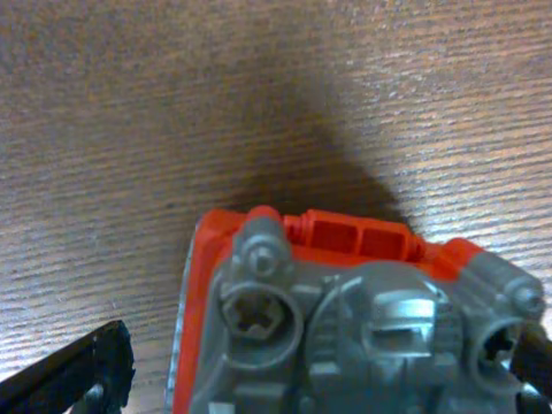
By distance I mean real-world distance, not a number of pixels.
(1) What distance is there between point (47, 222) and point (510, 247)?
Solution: The straight-line distance between point (47, 222) and point (510, 247) is 14.1 centimeters.
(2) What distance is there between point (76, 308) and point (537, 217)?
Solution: The straight-line distance between point (76, 308) and point (537, 217) is 14.6 centimeters.
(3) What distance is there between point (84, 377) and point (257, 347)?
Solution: The straight-line distance between point (84, 377) and point (257, 347) is 4.2 centimeters.
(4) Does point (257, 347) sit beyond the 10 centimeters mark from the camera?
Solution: no
